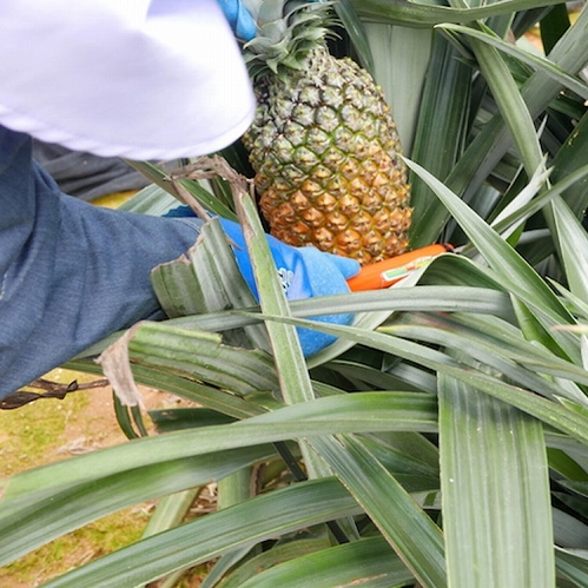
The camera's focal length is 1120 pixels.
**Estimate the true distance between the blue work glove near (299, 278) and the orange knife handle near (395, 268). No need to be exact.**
~8cm.

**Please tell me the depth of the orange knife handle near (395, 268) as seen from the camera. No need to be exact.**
~92cm.

